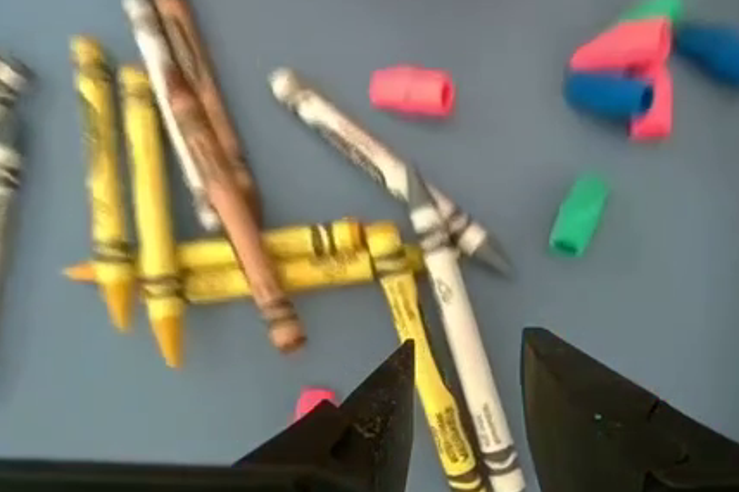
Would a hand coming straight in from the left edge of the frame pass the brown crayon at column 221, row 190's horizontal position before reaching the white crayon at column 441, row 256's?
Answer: Yes
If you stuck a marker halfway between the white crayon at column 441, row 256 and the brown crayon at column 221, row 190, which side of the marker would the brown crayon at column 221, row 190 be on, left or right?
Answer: Left
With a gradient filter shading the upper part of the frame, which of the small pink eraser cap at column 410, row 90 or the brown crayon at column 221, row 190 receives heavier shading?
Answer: The small pink eraser cap
